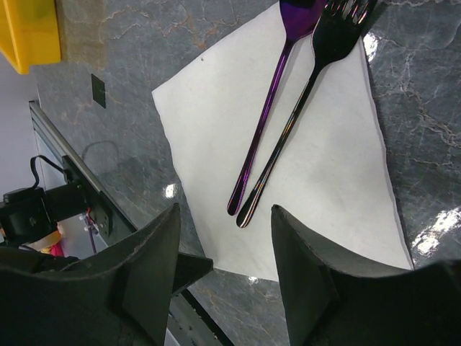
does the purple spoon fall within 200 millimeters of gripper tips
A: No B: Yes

B

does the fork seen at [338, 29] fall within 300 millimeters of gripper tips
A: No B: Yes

B

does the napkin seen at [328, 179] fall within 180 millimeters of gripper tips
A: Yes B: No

A

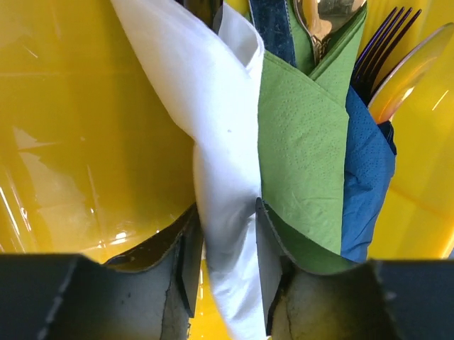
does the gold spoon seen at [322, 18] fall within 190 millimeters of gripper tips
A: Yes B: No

A

